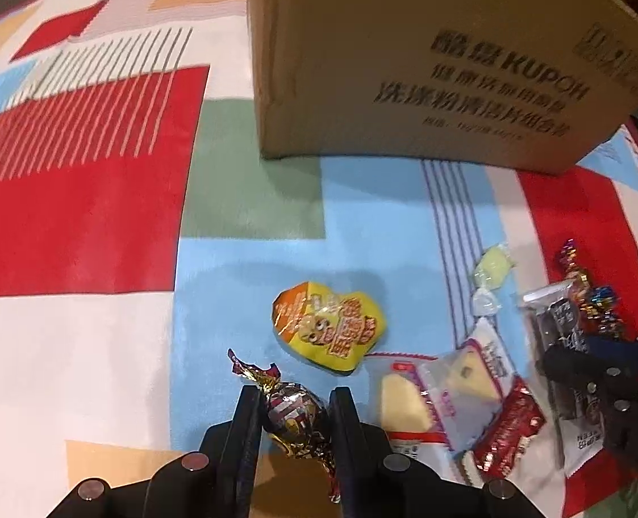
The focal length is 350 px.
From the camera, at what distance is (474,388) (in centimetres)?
13.9

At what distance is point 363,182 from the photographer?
0.624ft

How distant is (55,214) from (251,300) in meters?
0.129

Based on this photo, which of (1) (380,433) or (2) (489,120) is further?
(2) (489,120)

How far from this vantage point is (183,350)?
14.1cm

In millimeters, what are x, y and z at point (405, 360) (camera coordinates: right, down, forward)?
(40, 45, 151)

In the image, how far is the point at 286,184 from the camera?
0.598ft

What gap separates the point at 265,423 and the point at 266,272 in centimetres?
7.3

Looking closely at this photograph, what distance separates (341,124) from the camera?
167 millimetres

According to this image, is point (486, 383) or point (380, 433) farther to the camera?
point (486, 383)

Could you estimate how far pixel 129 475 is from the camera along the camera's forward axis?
0.374ft

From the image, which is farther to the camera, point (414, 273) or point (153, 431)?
point (414, 273)

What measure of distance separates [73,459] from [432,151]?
0.253 m

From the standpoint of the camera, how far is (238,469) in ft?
0.230

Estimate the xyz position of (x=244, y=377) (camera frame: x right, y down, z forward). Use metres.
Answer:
(-0.030, 0.048, 0.134)

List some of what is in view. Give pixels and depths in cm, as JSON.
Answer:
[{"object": "yellow heart-shaped snack pack", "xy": [327, 331], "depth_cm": 13.9}]

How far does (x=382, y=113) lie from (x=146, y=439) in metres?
0.187

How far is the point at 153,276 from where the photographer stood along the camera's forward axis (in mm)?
152
